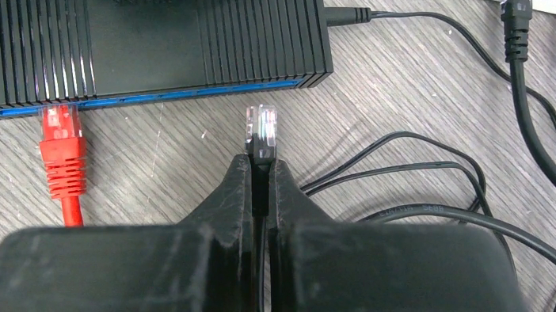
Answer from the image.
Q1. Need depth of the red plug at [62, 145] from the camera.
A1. 121 millimeters

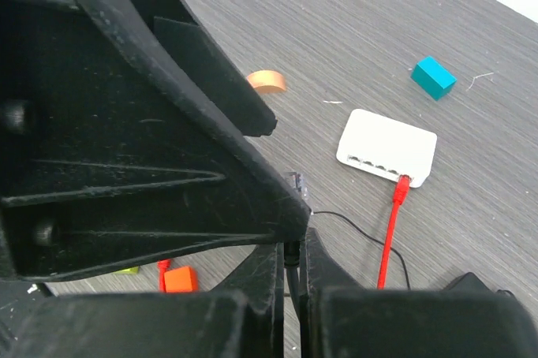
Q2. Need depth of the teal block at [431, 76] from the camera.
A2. 429 millimeters

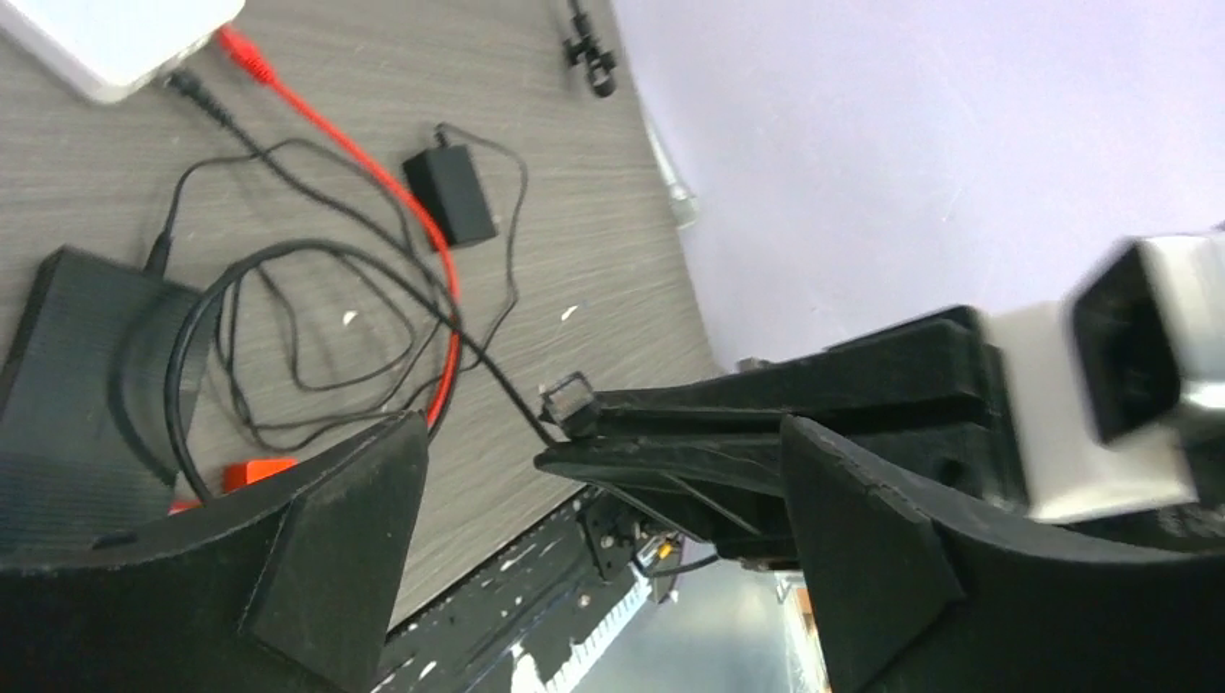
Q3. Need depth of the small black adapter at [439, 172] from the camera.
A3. 448 millimeters

